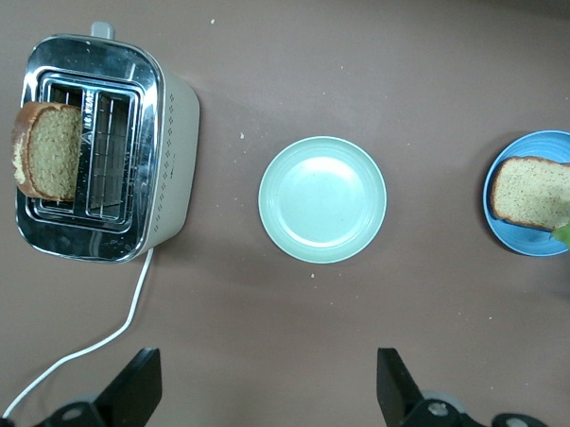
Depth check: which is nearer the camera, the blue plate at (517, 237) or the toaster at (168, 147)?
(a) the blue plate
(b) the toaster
b
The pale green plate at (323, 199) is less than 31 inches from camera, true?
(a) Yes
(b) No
a
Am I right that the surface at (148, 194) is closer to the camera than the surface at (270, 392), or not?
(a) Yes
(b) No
a
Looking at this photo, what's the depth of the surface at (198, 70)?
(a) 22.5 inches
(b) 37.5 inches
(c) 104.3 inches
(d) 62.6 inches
a
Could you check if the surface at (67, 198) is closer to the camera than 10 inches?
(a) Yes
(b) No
b
